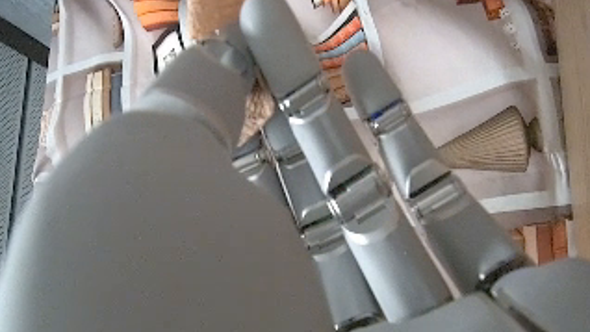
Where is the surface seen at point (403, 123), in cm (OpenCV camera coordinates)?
(3.5, -1.2, 13.4)

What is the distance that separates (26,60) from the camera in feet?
5.05

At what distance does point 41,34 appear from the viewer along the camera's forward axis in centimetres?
157.5

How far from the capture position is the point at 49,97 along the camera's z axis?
0.80 m

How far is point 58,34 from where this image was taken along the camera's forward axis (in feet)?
2.79

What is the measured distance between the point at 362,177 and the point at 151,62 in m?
0.72

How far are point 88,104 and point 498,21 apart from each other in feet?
2.24

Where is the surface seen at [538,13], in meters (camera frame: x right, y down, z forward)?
(0.321, -0.180, 0.570)

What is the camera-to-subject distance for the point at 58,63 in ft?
2.71

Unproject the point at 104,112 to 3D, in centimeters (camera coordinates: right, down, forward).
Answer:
(-34.3, -8.5, 76.1)

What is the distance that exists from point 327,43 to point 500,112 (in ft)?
0.89

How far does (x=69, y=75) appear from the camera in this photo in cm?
80.9

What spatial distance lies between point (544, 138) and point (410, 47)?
8.27 inches

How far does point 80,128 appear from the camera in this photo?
76.3 centimetres

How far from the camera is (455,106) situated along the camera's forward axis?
1.865 feet

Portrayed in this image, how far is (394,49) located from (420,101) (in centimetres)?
8.2

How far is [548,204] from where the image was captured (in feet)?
1.62
